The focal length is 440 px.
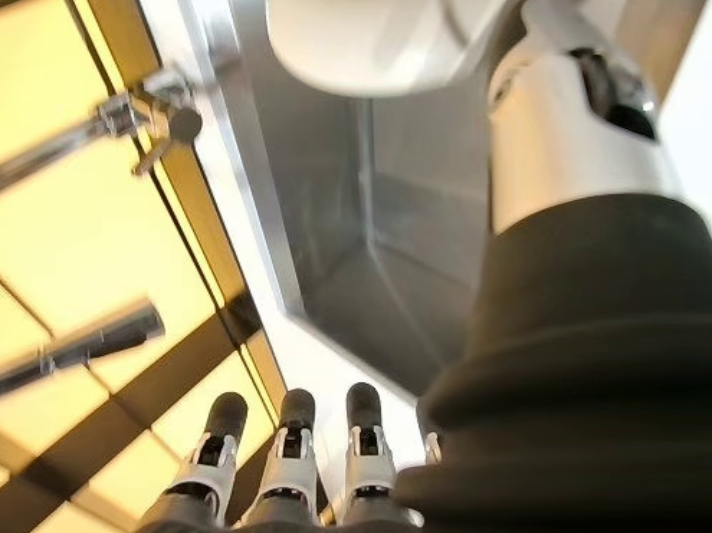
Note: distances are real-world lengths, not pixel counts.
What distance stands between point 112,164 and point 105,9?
0.163 meters

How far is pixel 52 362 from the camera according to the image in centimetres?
28.1

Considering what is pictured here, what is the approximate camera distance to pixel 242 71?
467 millimetres

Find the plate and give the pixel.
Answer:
(368,16)

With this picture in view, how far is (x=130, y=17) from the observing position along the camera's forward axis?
0.463 m

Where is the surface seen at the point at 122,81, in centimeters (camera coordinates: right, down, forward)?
(-25.7, -20.4, 48.3)

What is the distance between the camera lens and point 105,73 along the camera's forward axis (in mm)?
473

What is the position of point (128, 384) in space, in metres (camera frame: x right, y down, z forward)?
(-0.369, 0.192, 0.683)

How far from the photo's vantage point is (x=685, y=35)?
0.680 feet

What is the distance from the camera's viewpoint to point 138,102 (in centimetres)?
42.3

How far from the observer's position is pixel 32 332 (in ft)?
1.715

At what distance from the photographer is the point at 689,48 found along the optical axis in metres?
0.208
